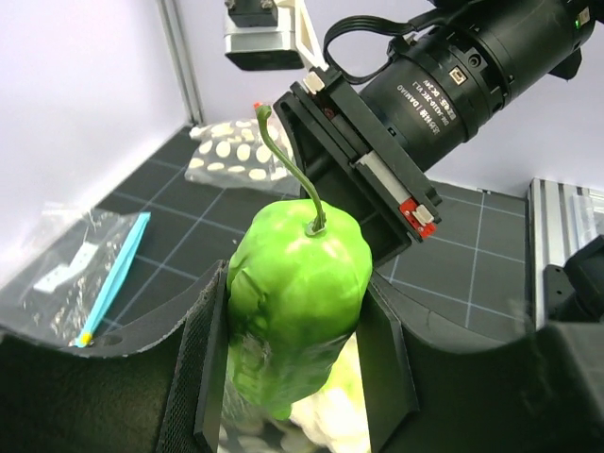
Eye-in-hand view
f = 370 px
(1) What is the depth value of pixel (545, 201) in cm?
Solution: 63.6 cm.
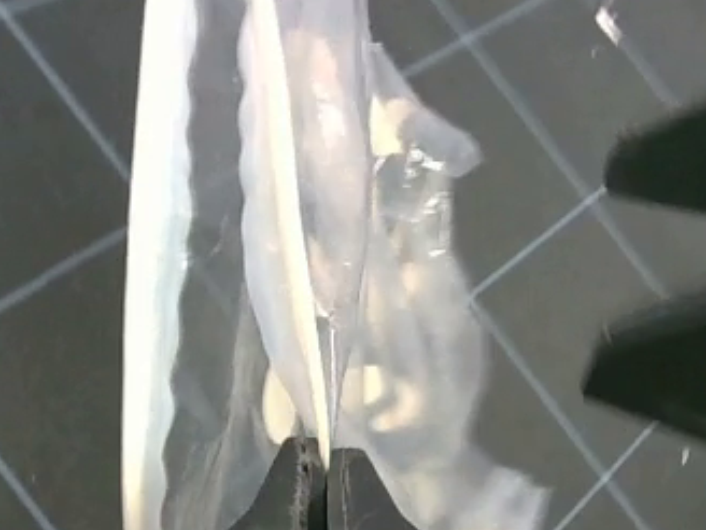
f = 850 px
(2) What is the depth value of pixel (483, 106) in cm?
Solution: 45.7 cm.
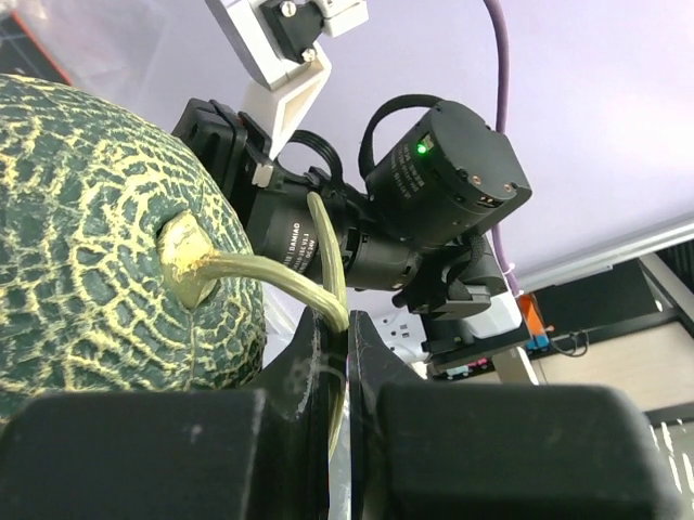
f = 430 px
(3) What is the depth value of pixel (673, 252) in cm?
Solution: 358.5 cm.
